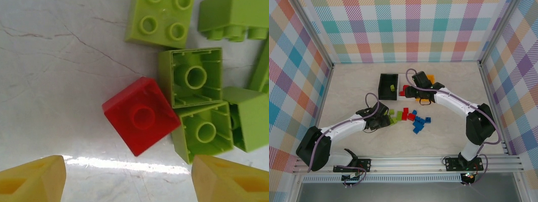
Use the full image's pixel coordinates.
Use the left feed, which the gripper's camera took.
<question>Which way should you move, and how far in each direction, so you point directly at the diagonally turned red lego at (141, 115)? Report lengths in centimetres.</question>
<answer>right: 0.7, up: 1.2</answer>
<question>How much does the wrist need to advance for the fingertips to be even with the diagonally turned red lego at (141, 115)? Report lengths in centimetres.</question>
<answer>2.4</answer>
